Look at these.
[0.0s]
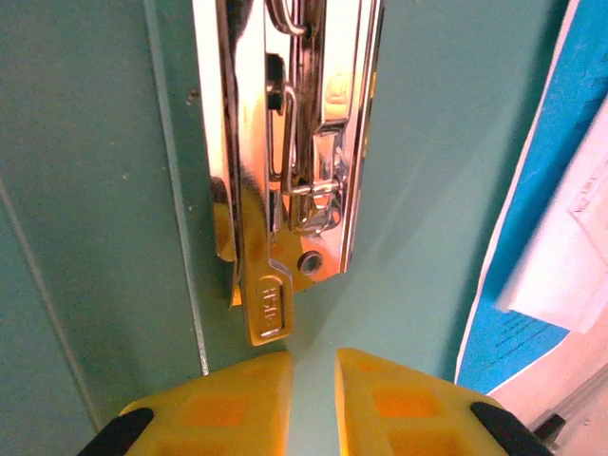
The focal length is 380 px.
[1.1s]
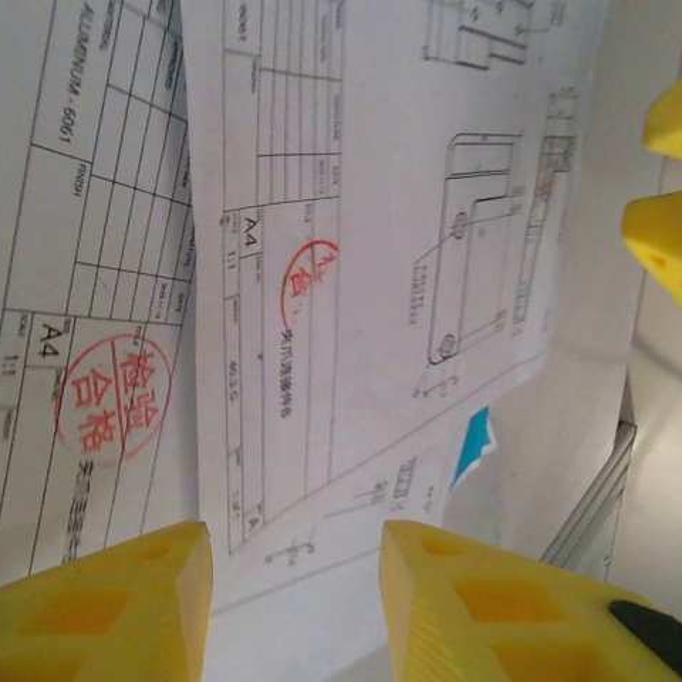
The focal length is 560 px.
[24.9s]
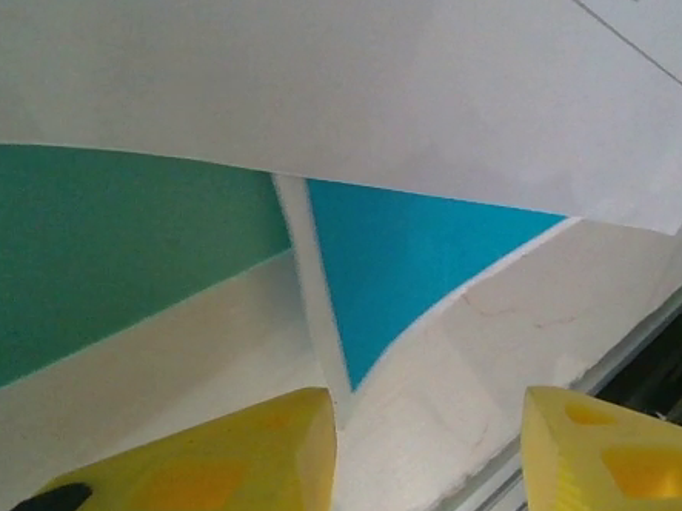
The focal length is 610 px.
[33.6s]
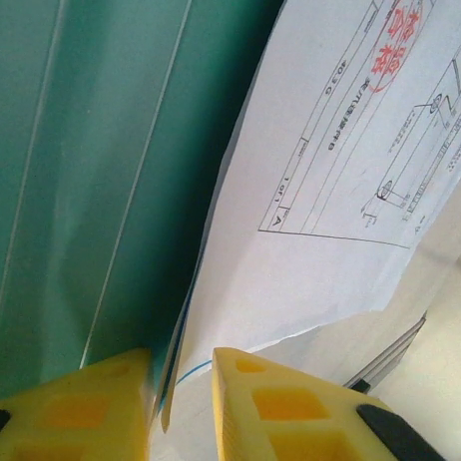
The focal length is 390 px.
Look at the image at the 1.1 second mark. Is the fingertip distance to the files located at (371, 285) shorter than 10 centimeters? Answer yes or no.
Yes
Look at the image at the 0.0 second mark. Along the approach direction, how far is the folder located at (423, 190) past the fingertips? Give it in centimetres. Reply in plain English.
1.8 centimeters ahead.
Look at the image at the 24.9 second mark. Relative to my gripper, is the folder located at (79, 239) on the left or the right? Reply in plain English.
Left, that's it.
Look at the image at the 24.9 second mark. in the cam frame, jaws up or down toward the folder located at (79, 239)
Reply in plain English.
Move the hand up.
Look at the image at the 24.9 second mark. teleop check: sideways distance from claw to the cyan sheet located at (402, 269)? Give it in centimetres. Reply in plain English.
0.5 centimeters to the left to line up with the cyan sheet located at (402, 269).
